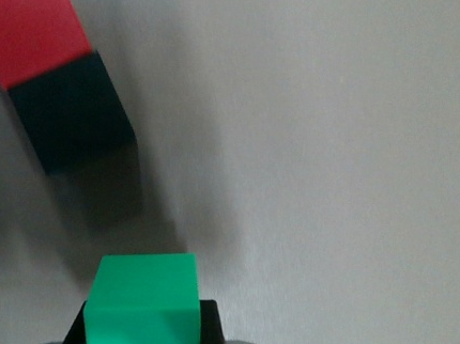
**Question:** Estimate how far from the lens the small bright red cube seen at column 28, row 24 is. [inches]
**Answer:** 5.4 inches

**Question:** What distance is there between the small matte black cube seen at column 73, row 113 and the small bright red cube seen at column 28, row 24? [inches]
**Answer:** 1.3 inches

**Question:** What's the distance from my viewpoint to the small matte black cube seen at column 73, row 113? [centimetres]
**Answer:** 14.5 centimetres

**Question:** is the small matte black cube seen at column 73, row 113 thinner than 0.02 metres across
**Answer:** no

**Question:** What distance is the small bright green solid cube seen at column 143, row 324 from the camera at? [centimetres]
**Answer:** 12.4 centimetres

